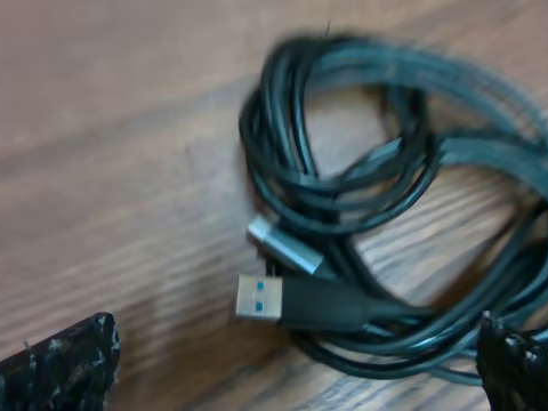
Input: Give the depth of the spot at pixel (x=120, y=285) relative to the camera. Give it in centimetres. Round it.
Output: 14 cm
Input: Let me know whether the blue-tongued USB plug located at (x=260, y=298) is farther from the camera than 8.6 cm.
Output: yes
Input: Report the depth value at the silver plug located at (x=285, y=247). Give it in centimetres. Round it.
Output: 13 cm
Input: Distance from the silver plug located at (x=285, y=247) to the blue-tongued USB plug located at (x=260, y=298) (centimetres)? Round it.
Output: 2 cm
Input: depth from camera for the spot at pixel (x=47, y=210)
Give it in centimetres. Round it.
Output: 15 cm
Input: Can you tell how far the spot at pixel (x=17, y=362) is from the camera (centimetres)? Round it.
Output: 7 cm
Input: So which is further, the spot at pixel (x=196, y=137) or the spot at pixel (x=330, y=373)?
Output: the spot at pixel (x=196, y=137)
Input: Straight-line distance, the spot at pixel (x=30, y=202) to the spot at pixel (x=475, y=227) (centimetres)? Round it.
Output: 17 cm
